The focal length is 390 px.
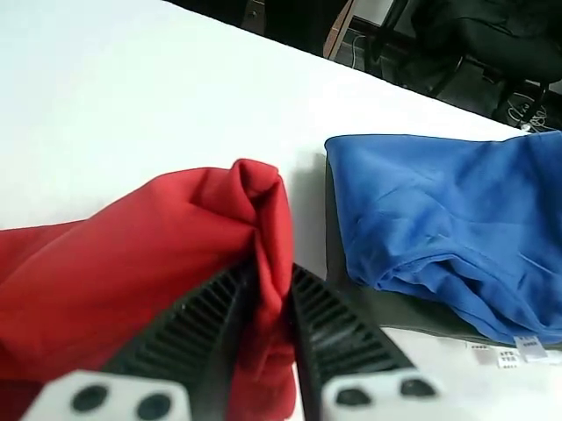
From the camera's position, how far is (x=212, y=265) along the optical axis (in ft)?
0.474

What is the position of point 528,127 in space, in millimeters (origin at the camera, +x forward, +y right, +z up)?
(1832, 1103, 384)

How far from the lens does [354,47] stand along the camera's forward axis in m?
2.005

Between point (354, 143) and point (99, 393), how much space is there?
0.213m

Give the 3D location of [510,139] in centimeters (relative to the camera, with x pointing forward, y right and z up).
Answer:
(26.5, 14.8, 4.7)

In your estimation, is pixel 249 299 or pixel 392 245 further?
pixel 392 245

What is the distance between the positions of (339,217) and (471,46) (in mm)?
1489

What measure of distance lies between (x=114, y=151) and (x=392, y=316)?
0.195 m

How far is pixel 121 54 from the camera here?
0.310 metres

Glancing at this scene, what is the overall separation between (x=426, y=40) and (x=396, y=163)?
1.645 metres

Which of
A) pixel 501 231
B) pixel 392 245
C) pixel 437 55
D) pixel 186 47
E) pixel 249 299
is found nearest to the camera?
pixel 249 299

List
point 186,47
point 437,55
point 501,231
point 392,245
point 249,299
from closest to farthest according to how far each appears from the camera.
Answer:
point 249,299, point 392,245, point 501,231, point 186,47, point 437,55

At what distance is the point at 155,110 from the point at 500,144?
0.786ft

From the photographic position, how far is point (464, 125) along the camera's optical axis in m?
0.390

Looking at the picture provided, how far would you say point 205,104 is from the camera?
0.994 ft

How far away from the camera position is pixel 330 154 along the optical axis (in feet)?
0.856

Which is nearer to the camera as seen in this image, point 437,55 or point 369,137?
point 369,137

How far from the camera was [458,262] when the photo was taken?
180 millimetres

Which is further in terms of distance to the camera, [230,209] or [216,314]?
[230,209]

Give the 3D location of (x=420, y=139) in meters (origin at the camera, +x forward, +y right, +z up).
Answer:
(0.268, 0.089, 0.048)

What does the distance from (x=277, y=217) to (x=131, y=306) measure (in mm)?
66

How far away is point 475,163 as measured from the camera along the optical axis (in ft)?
0.858

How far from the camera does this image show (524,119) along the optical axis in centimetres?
172.6
